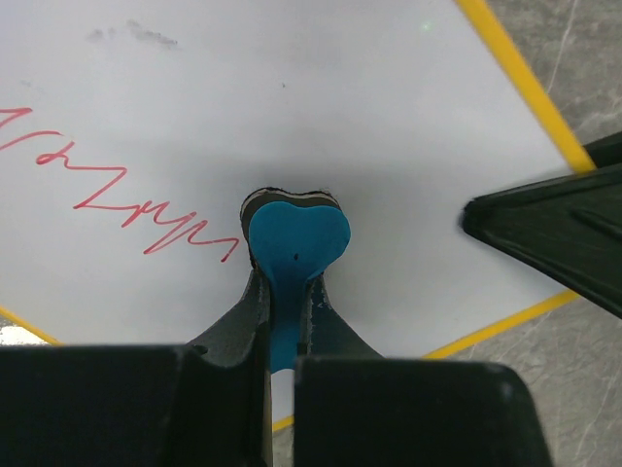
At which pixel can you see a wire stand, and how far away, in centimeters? The camera can't see the wire stand from here.
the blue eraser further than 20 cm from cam no
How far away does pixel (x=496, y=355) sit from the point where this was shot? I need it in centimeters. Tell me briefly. The z-distance from the camera to pixel (x=496, y=355) is 39.5 cm.
